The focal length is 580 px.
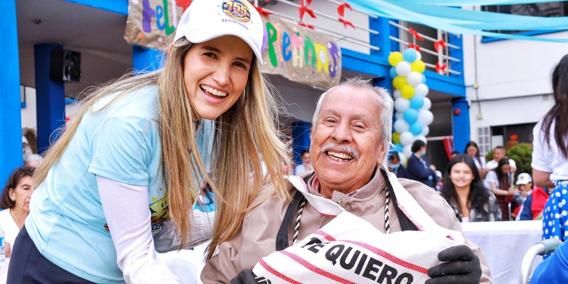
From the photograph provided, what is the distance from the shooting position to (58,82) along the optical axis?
26.1 ft

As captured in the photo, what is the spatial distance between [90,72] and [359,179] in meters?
8.42

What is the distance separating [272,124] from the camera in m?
2.12

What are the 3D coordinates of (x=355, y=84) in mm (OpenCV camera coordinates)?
(278, -226, 2273)

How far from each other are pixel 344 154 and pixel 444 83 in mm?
11102

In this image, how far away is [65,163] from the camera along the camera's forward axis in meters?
1.71

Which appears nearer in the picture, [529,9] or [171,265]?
[171,265]

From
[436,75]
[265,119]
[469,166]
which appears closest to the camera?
[265,119]

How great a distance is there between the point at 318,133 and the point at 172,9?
4.36 m

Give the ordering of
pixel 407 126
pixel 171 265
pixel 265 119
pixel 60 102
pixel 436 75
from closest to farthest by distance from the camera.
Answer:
1. pixel 265 119
2. pixel 171 265
3. pixel 60 102
4. pixel 407 126
5. pixel 436 75

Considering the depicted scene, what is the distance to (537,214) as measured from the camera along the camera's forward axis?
4.81 metres

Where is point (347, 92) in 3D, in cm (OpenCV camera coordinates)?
(24, -19, 223)

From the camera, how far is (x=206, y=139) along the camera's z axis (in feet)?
6.57

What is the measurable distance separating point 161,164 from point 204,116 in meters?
0.20

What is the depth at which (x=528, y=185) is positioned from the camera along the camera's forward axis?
28.6 ft

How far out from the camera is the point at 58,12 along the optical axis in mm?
6405

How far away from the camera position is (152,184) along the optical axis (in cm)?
172

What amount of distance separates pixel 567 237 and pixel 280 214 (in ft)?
5.64

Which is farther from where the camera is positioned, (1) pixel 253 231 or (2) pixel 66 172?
(1) pixel 253 231

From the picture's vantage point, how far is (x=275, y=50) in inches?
300

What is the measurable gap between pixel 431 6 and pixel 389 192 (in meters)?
3.70

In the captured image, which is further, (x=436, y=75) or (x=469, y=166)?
(x=436, y=75)

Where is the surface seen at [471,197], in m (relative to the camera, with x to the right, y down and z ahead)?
(1.65, 0.49, 5.14)
